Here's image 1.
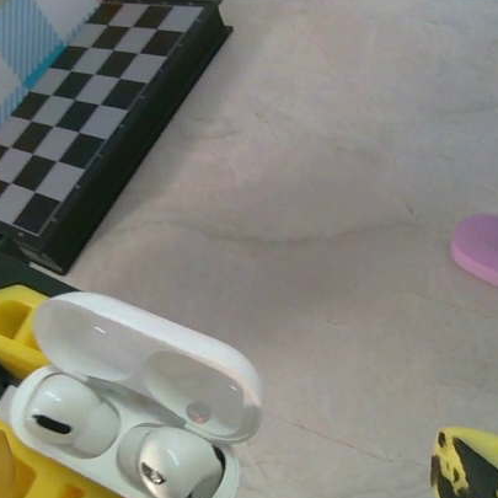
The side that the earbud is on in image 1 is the left.
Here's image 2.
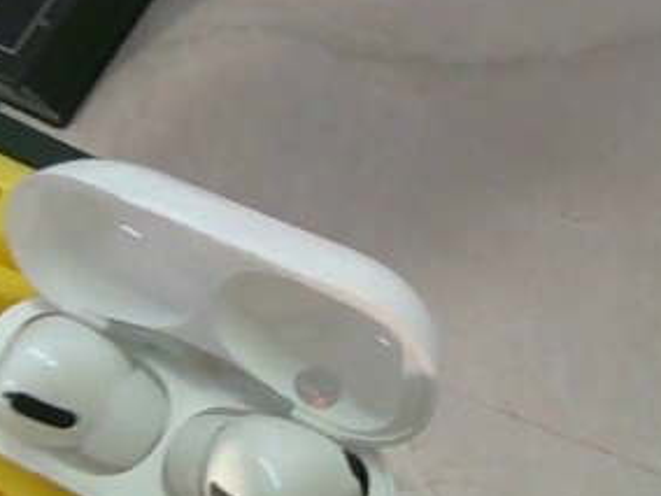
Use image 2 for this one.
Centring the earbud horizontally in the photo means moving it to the right.
